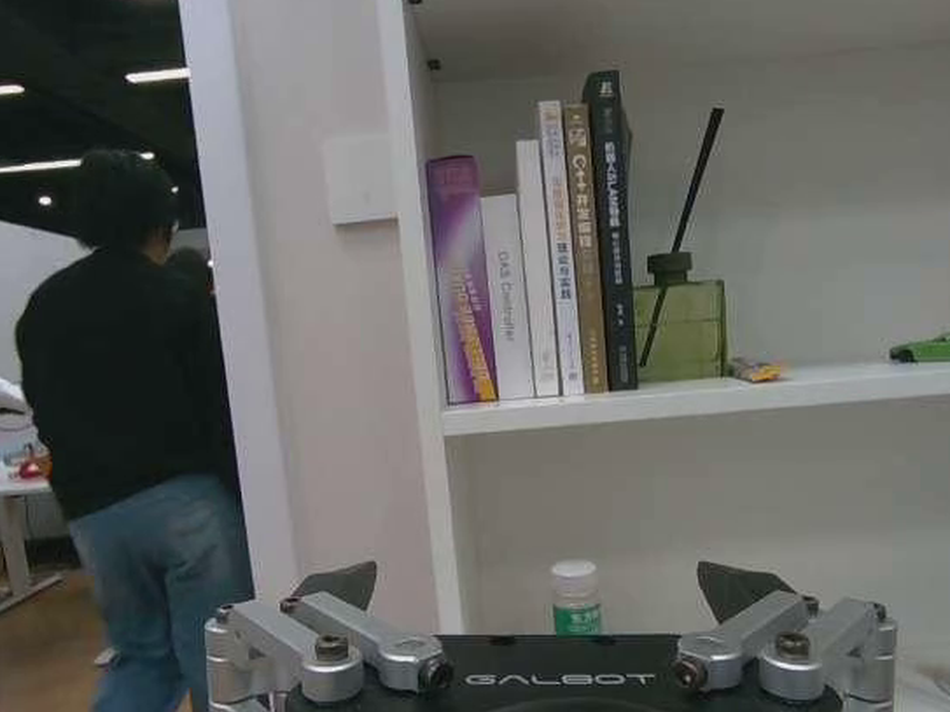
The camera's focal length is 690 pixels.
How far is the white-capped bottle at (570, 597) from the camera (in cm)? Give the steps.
True size ≈ 3.8 cm
Edges: (553, 599), (598, 596)
Size in the image = √((598 - 553)² + (599 - 596)²) = 45 px
Depth = focal length × true size / size in the image = 690 × 3.8 / 45 = 58.3 cm
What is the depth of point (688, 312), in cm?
62.9
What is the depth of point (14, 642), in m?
3.00
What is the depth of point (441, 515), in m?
0.54
